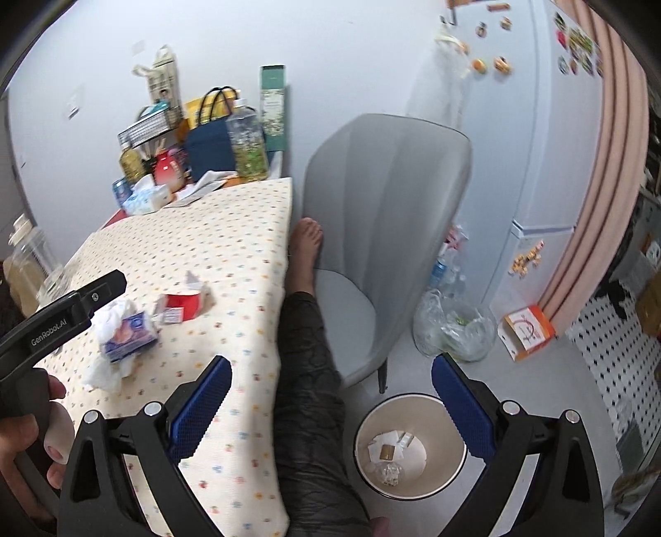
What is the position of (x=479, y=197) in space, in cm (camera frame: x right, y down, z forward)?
(59.5, -34.1, 84.3)

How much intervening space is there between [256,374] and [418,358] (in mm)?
916

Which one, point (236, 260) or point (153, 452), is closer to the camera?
point (153, 452)

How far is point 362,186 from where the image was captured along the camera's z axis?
0.60 meters

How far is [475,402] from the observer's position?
0.07m

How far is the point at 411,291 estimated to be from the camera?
42.3 cm

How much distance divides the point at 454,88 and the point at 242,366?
113.9cm

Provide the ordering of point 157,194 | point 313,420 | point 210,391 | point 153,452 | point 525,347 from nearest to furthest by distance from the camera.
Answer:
1. point 153,452
2. point 210,391
3. point 313,420
4. point 157,194
5. point 525,347

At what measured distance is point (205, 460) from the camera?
159 millimetres

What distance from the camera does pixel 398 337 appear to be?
510mm

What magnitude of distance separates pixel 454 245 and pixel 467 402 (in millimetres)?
1096

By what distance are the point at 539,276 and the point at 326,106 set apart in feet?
3.85

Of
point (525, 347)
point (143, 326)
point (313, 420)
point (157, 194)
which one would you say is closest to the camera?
point (143, 326)

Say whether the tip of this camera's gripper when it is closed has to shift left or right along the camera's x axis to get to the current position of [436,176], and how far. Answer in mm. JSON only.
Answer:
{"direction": "right", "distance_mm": 178}

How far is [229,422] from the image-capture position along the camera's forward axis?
0.19 meters

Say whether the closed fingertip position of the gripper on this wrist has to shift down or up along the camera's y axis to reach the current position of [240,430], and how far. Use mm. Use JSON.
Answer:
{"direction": "down", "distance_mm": 92}

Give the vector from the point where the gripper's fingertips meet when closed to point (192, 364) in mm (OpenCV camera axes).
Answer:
(-147, 50, 102)

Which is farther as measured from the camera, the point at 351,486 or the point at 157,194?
the point at 157,194

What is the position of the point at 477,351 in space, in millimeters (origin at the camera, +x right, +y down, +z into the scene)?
(560, 259, 827)

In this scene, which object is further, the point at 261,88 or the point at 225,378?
the point at 261,88

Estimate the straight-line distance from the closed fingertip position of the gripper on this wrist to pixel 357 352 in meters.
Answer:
0.46

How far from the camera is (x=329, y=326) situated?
625mm

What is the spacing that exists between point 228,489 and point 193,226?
464mm

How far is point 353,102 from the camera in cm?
83.1

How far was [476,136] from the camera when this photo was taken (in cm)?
73.2

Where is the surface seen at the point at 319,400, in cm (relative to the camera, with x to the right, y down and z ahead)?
(-1.7, 18.6, 37.3)

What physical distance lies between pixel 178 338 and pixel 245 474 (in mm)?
175
